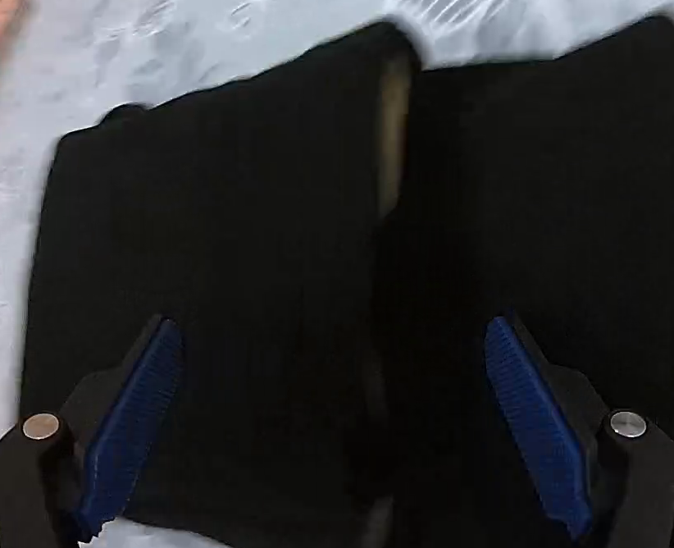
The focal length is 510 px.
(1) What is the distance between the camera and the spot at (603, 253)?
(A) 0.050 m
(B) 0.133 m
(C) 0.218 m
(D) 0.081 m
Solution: (B) 0.133 m
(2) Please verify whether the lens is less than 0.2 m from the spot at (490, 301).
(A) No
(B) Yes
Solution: (B) Yes
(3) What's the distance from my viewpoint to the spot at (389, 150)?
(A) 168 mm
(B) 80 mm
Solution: (A) 168 mm
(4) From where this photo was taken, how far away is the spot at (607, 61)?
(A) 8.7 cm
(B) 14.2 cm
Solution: (B) 14.2 cm
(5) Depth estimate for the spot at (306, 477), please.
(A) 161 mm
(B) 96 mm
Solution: (A) 161 mm
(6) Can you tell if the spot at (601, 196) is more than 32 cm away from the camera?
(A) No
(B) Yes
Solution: (A) No
